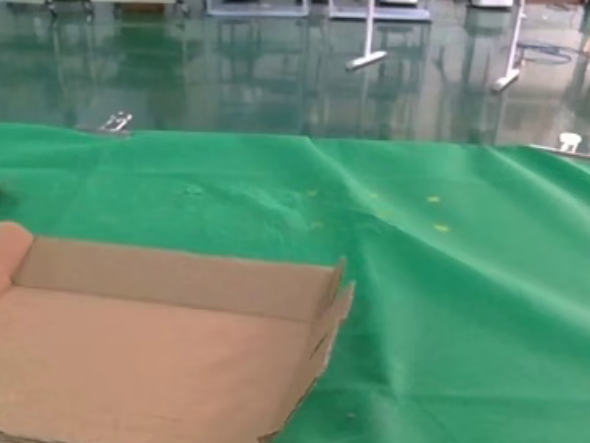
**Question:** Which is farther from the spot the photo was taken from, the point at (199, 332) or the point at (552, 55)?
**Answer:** the point at (552, 55)

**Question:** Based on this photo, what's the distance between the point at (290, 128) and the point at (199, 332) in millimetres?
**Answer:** 2562 mm

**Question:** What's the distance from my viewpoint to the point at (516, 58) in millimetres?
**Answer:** 3828 mm

